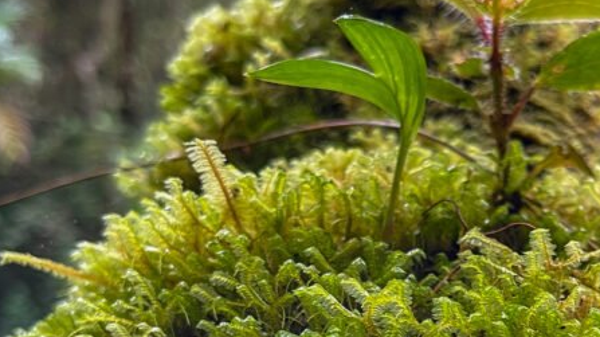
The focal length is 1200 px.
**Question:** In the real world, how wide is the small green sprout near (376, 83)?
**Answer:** Roughly 3.8 centimeters.

